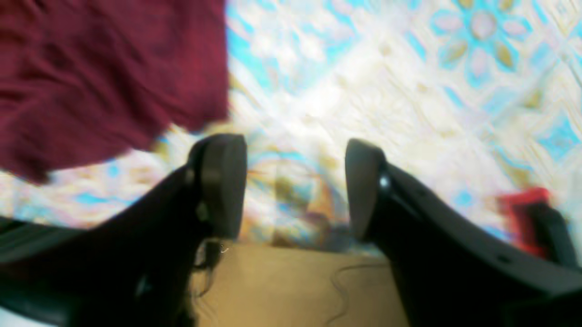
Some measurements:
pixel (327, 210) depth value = 6.9 inches
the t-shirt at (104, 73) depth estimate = 6.6 inches
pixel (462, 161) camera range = 6.5 inches
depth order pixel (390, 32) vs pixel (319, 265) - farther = pixel (319, 265)
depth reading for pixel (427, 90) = 6.3 inches
